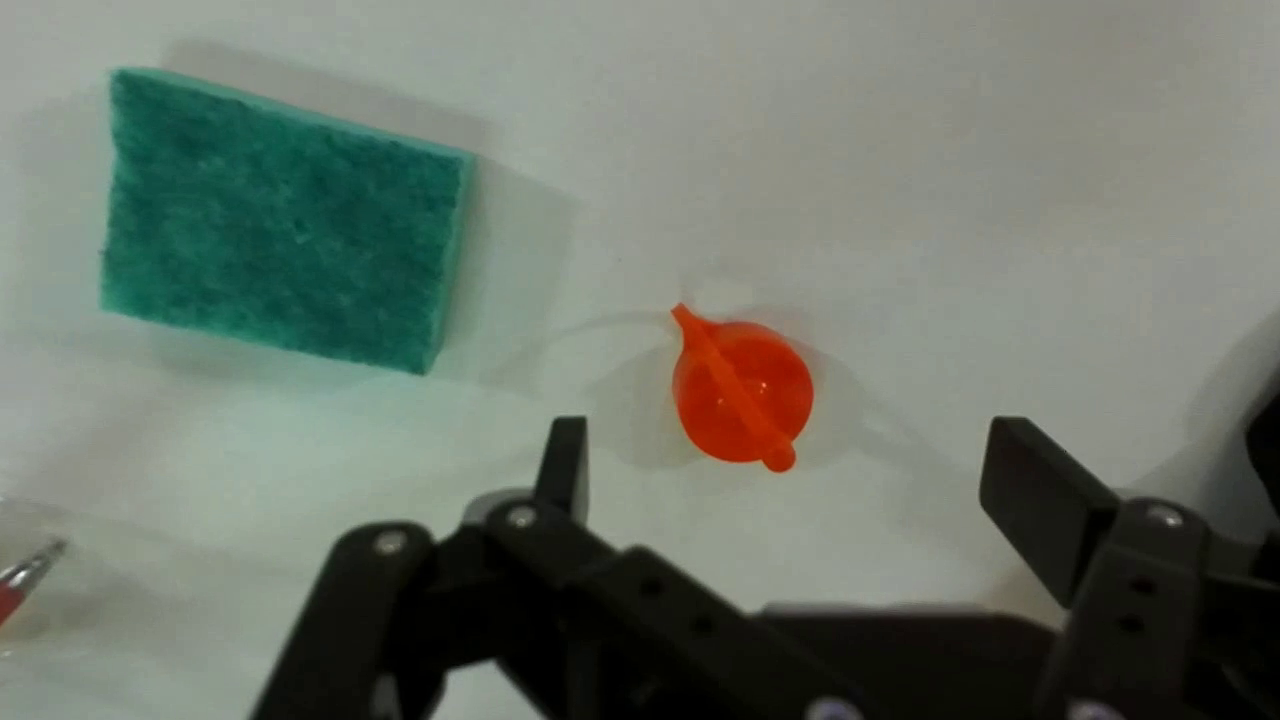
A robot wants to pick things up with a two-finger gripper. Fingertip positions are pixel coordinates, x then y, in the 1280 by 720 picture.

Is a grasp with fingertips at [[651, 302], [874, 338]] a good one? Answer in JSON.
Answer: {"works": false, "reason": "misses"}

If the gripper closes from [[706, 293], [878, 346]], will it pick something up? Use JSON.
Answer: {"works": false, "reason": "misses"}

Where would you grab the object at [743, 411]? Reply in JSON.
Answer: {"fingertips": [[653, 377], [828, 411]]}

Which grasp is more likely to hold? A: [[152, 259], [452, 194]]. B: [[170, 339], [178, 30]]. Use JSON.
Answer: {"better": "B", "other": "too_narrow"}

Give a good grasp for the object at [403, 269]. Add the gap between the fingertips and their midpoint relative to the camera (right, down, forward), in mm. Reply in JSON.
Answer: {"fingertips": [[283, 365], [326, 70]], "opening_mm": 83, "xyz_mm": [-93, -37, 200]}

